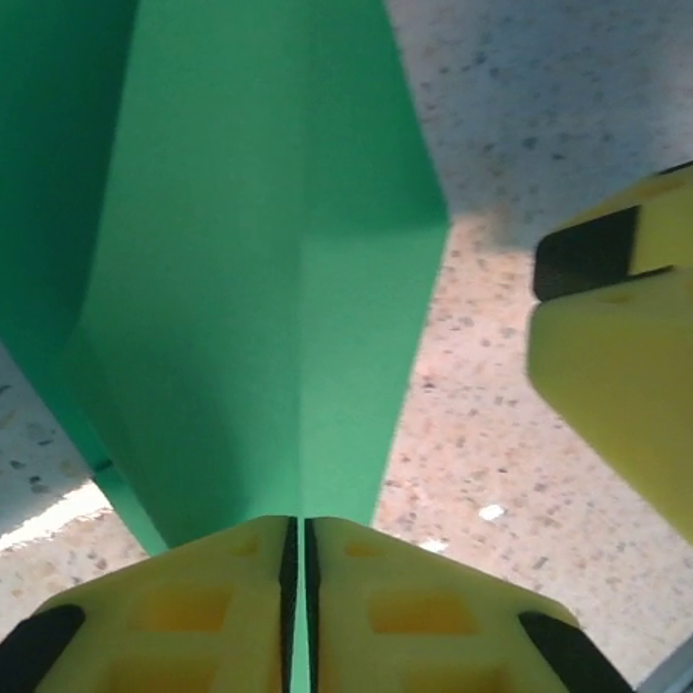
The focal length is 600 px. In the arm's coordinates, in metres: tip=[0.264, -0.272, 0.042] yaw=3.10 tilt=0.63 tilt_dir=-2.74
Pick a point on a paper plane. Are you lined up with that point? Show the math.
Paper plane: at (265, 265)
Where the gripper would land, going straight down: (214, 466)
Error right in the picture ≈ 0.012 m
Error up in the picture ≈ 0.040 m
Picture right, in the arm's axes = (cos(yaw), sin(yaw)) = (cos(3.10), sin(3.10)) = (-0.999, 0.042)
Picture up, in the arm's axes = (-sin(yaw), cos(yaw)) = (-0.042, -0.999)
Move = error right * picture right + error up * picture up = 0.012 * (-0.999, 0.042) + 0.040 * (-0.042, -0.999) = (-0.014, -0.039) m
New position = tip + move = (0.264, -0.272) + (-0.014, -0.039) = (0.250, -0.311) m
Length of the move = sqrt((-0.014)^2 + (-0.039)^2) = 0.041 m
Lined up (within 0.02 m)? 0.041 >= 0.02, so no
